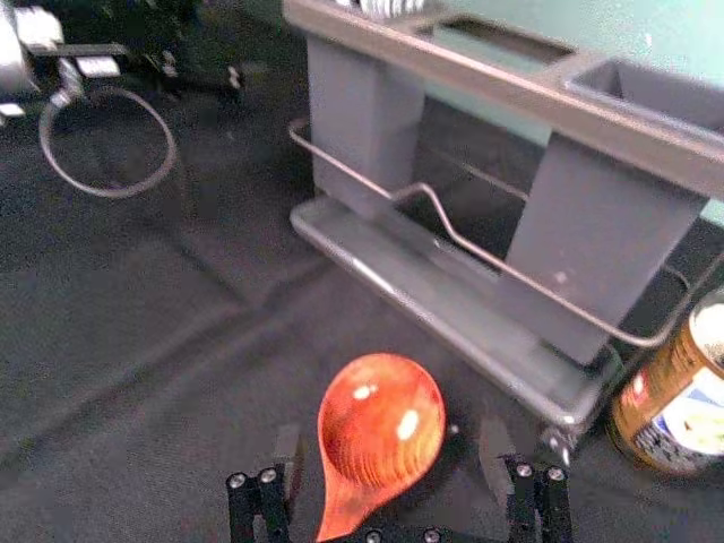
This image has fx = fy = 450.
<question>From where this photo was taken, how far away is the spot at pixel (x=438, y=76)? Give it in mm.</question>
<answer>188 millimeters</answer>
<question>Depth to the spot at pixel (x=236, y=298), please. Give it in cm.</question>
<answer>29.9 centimeters</answer>
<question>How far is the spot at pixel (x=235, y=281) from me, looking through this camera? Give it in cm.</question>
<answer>30.9 centimeters</answer>
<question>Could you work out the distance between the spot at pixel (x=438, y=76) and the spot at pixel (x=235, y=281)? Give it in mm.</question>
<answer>192 millimeters</answer>
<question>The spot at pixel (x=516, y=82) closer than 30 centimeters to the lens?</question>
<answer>yes</answer>
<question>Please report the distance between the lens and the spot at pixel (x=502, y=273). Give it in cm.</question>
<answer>22.8 centimeters</answer>
